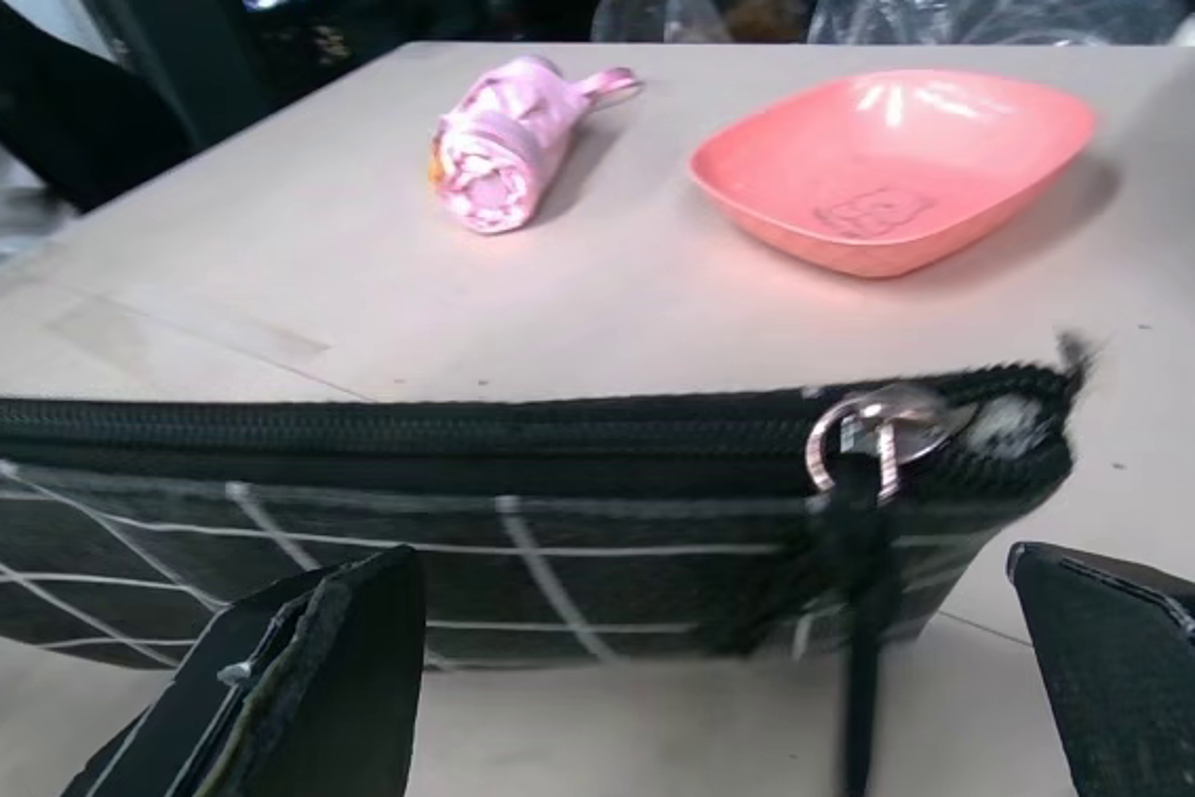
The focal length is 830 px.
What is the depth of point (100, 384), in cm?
40.2
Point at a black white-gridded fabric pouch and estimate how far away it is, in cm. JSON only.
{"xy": [795, 526], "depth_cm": 9.8}
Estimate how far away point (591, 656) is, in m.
0.165
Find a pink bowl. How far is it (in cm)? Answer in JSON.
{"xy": [871, 173], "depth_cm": 36.6}
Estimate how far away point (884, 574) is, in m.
0.103
